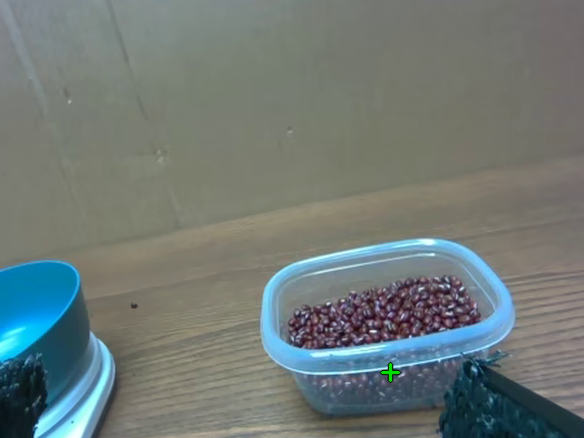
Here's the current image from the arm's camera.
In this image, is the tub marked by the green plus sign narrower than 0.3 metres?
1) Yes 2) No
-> 1)
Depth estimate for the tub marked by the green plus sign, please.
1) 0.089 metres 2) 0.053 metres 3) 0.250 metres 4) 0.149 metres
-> 3)
